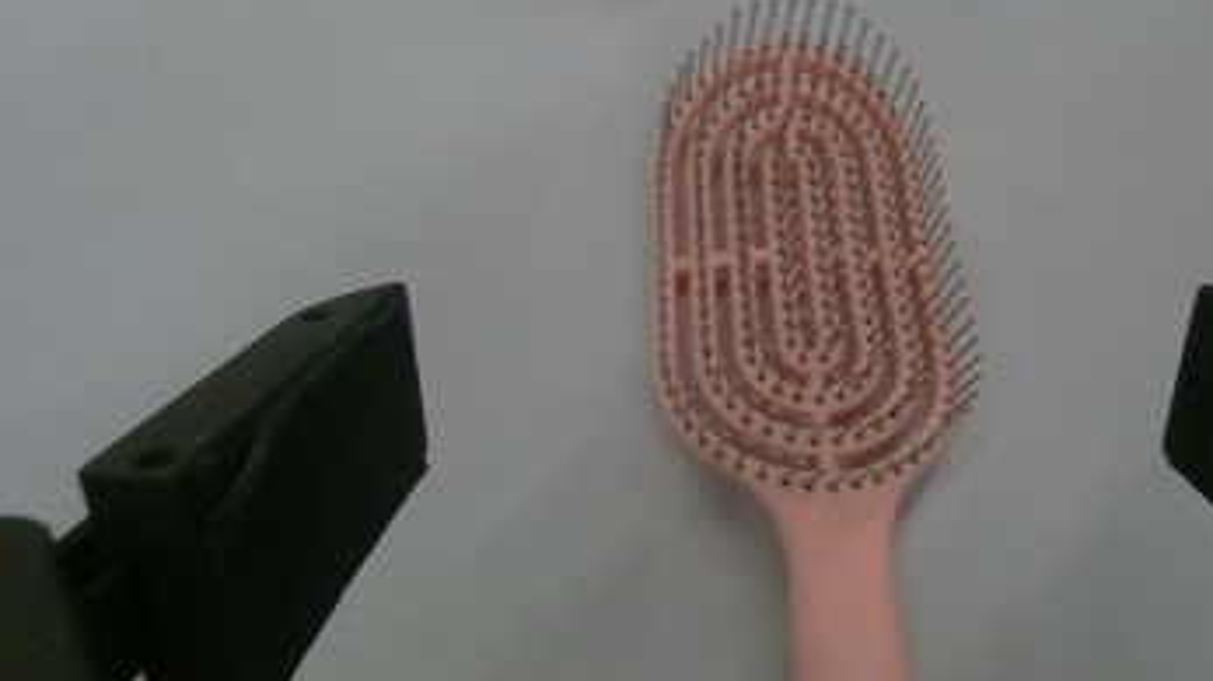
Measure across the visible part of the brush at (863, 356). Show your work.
Real size ≈ 8.0 cm
Opposite edges: (655, 356), (977, 356)
Size in pixels = 977 − 655 = 322 px
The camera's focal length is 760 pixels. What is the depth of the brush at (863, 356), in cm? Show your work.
Distance from the camera = focal length × real size ÷ size in pixels = 760 × 8.0 ÷ 322 = 18.9 cm
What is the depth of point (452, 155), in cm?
20.9
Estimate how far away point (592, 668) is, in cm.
15.7
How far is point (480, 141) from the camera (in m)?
0.21
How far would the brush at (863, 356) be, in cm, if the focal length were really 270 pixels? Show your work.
Distance from the camera = focal length × real size ÷ size in pixels = 270 × 8.0 ÷ 322 = 6.7 cm
